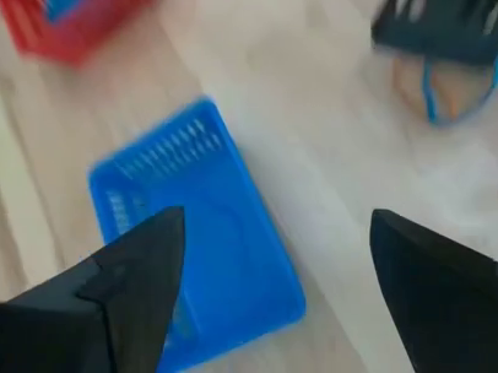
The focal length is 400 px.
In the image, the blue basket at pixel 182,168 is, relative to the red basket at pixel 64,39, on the right.
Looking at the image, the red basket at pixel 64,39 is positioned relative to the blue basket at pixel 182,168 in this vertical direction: up.
